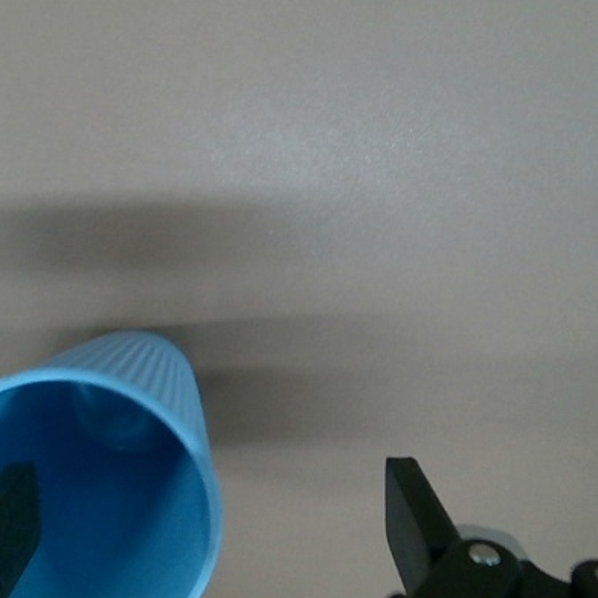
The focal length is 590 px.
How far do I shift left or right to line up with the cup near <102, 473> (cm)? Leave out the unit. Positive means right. -4.7
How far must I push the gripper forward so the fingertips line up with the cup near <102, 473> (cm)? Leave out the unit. 6.6
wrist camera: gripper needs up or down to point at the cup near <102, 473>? down
